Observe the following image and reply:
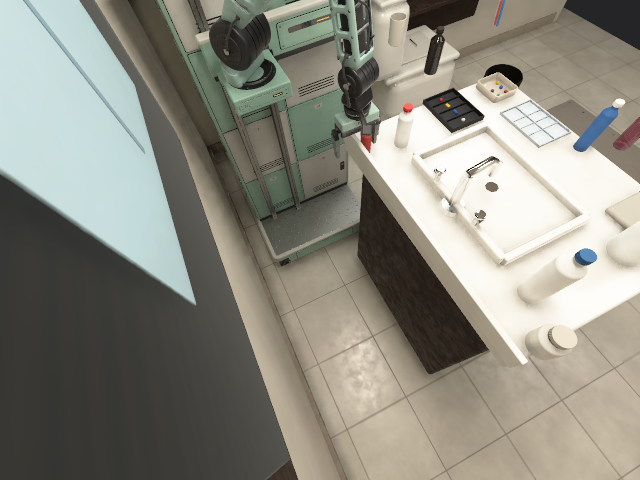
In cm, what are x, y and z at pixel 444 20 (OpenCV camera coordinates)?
(84.4, -148.7, 213.0)

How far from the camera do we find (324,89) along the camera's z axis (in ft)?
4.017

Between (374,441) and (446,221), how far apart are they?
1.056m

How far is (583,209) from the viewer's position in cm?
79.3

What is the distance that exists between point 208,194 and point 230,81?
42.6cm

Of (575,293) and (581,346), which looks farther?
(581,346)

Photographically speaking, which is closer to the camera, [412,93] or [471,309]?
[471,309]

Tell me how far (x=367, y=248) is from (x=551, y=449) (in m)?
1.119

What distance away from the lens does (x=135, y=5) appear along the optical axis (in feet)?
4.657

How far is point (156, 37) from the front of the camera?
60.98 inches

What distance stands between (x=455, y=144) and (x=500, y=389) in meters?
1.136

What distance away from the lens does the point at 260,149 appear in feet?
4.344

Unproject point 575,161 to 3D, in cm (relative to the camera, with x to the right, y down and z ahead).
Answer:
(73.7, -22.7, 90.7)

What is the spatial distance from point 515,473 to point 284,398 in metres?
1.123

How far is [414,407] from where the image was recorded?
1405 millimetres

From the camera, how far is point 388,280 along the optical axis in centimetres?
141.2

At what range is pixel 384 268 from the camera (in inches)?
54.82

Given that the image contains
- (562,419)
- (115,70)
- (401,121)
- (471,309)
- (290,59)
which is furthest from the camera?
(562,419)

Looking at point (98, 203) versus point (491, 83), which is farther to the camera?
point (491, 83)

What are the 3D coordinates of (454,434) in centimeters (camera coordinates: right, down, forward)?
(57.6, 83.3, 134.6)

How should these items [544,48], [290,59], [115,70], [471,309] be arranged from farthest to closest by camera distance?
[544,48] > [290,59] > [471,309] > [115,70]

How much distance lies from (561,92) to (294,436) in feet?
9.251

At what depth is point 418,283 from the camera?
1098mm
